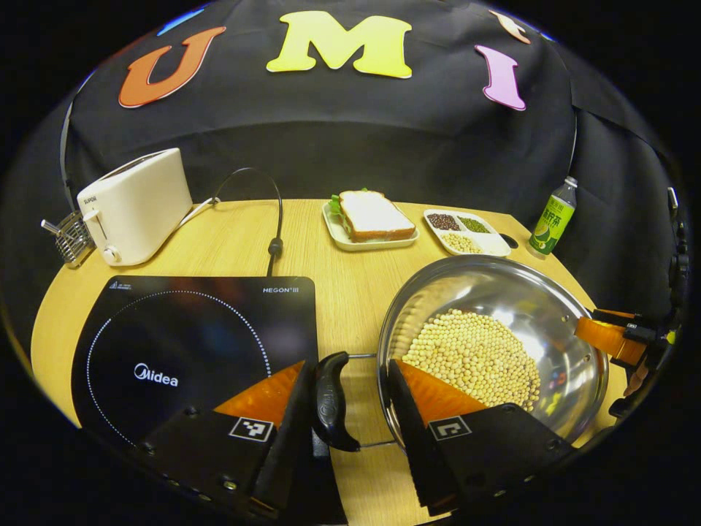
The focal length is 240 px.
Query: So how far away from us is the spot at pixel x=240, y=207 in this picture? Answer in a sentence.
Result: The distance from the camera to the spot at pixel x=240, y=207 is 0.436 m.
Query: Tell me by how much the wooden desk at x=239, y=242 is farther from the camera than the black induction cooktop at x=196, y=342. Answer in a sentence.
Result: The difference in camera distance, the wooden desk at x=239, y=242 minus the black induction cooktop at x=196, y=342, is 0.187 m.
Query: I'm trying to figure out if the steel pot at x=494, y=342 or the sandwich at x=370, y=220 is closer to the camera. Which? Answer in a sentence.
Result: Comparing the steel pot at x=494, y=342 with the sandwich at x=370, y=220, the nearer to the camera is the steel pot.
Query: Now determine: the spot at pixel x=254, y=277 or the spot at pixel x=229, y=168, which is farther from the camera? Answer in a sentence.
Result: Of the pair the spot at pixel x=254, y=277 and the spot at pixel x=229, y=168, the one farther out is the spot at pixel x=229, y=168.
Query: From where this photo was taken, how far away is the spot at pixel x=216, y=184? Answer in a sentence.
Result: The spot at pixel x=216, y=184 is at a depth of 0.469 m.
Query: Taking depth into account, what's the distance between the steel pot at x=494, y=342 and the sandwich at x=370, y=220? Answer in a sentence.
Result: In the real scene, the steel pot at x=494, y=342 and the sandwich at x=370, y=220 are separated by 0.260 m, point to point.
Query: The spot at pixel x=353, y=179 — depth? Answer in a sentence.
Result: The spot at pixel x=353, y=179 appears at a camera distance of 0.524 m.
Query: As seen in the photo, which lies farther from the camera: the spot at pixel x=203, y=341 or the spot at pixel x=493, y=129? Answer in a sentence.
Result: When the spot at pixel x=203, y=341 and the spot at pixel x=493, y=129 are compared by camera distance, the farther is the spot at pixel x=493, y=129.
